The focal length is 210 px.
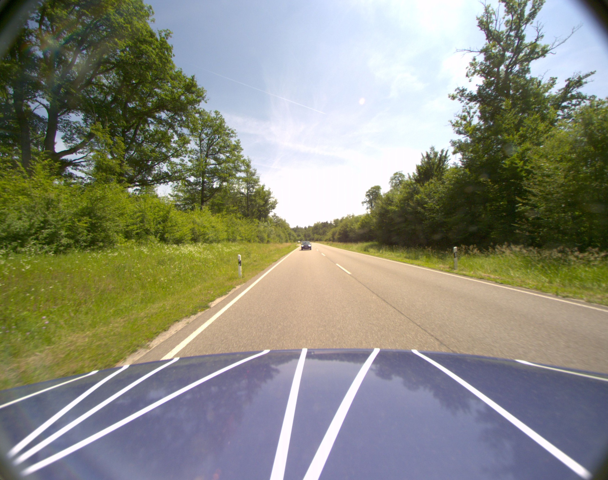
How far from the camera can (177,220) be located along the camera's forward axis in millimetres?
14503

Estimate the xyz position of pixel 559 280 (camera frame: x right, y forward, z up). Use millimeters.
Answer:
(8210, 6886, -1228)

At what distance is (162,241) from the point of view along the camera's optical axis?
14325mm

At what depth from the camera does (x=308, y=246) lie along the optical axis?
37945 millimetres

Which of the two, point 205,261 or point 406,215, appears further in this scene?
point 406,215

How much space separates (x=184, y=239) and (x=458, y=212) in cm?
2399

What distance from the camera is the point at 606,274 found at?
622 cm

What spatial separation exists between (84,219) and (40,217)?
184cm

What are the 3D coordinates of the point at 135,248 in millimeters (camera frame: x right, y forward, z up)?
(-9379, 11834, -347)

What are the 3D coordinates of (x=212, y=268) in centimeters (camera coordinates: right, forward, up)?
(-564, 1293, -159)

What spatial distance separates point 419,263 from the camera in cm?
1394

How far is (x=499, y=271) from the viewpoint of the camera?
9.32 metres

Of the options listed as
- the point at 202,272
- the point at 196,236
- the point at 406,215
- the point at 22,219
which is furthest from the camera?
the point at 406,215

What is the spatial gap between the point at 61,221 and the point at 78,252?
1540 mm

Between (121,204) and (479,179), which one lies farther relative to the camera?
(479,179)

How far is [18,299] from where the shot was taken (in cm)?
518

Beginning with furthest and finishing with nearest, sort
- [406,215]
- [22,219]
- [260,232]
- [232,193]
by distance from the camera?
[232,193] > [260,232] > [406,215] > [22,219]

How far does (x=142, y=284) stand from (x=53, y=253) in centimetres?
316

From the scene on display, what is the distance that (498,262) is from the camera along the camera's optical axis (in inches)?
425

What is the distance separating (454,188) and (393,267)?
9607 millimetres

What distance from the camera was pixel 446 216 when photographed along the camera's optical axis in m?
17.1

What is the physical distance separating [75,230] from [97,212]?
1256 millimetres
